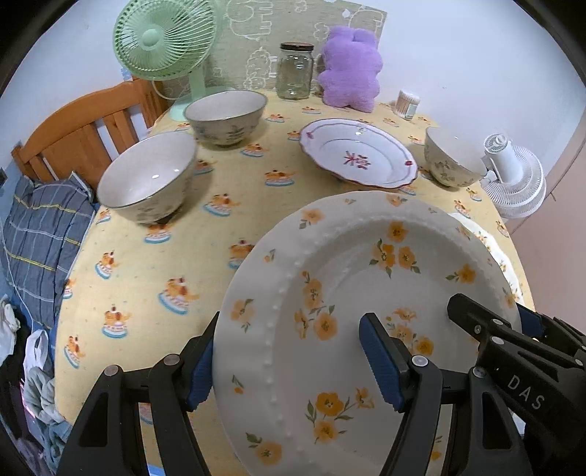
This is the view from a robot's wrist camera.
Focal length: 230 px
viewer distance to the point at <226, 283>:
21 centimeters
viewer distance to the point at <427, 360>:
7 centimeters
viewer distance to the point at <204, 185>:
27 centimeters
viewer distance to the point at <268, 270>:
11 centimeters
viewer distance to the point at <205, 153>:
30 centimeters
viewer distance to the point at <413, 212>:
14 centimeters
sensor-to-point at <313, 232> distance:
12 centimeters
